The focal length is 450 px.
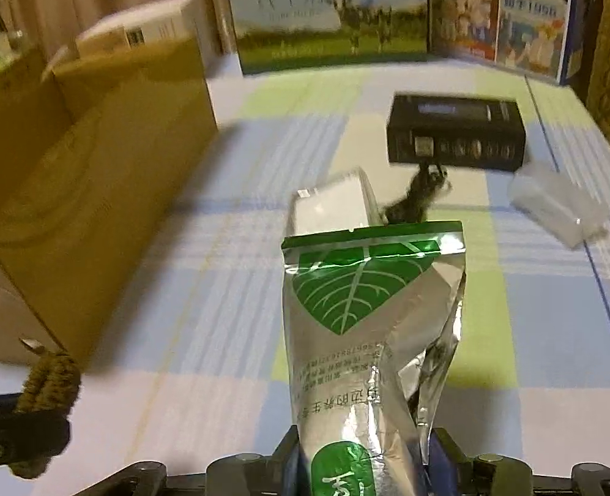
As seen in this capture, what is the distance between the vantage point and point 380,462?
10.4cm

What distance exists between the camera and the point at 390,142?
0.409 meters

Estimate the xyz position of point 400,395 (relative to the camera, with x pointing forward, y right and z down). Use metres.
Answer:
(0.119, 0.026, 0.040)

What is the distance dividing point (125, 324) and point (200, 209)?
0.136 meters

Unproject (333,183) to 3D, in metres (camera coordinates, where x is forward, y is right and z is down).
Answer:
(0.348, 0.021, -0.049)

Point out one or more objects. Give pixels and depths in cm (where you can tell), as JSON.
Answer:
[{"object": "silver foil pouch", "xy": [369, 334], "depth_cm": 13.4}, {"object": "small clear case", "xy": [556, 208]}]

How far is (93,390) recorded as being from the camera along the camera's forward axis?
0.281m

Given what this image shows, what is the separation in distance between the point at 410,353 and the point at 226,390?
16.8cm

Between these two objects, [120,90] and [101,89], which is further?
[101,89]

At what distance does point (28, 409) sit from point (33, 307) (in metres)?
0.111

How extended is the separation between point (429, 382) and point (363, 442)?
0.032 meters

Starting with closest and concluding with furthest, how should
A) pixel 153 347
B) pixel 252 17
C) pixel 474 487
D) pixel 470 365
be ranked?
pixel 474 487
pixel 470 365
pixel 153 347
pixel 252 17

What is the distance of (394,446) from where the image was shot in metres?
0.107

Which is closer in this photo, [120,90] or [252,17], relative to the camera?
[120,90]

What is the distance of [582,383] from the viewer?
227 mm

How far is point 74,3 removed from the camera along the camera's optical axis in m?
1.457

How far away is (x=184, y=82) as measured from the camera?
0.439 meters

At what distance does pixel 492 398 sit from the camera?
233mm
